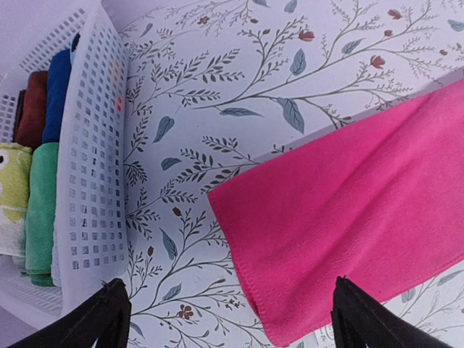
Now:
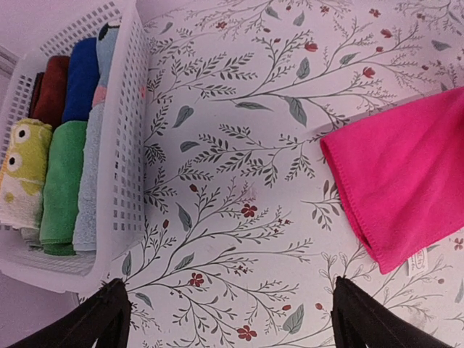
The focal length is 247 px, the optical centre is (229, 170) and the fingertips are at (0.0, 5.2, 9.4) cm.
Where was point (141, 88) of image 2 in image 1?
[117, 100]
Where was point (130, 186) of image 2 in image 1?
[106, 215]
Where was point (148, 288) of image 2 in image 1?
[137, 317]
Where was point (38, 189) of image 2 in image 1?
[21, 216]
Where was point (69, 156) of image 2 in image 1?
[46, 181]
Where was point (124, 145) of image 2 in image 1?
[94, 171]
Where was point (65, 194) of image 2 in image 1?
[44, 223]
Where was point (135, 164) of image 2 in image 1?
[111, 188]
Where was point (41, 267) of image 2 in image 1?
[25, 300]
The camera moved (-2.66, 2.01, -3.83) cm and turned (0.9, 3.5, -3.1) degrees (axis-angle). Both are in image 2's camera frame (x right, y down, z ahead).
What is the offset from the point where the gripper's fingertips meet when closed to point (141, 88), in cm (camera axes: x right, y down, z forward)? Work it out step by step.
Same point in image 1: (117, 100)
Lens distortion: too large to triangulate
Estimated depth ~ 27.8 cm
Right of the camera ~ -10.7 cm
Down from the camera ~ -10.0 cm
Offset = (right, down, depth) - fingertips = (-10.7, -10.0, 27.8) - (0.0, 5.2, 9.4) = (-10.7, -15.2, 18.4) cm
Would closing now pinch that exact spot? no
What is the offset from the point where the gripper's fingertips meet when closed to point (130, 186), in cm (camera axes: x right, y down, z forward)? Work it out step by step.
Same point in image 1: (106, 215)
Lens distortion: too large to triangulate
Estimated depth ~ 22.7 cm
Right of the camera ~ -9.6 cm
Down from the camera ~ 1.6 cm
Offset = (right, down, depth) - fingertips = (-9.6, 1.6, 22.7) - (0.0, 5.2, 9.4) = (-9.6, -3.6, 13.3) cm
Would closing now pinch that exact spot? no
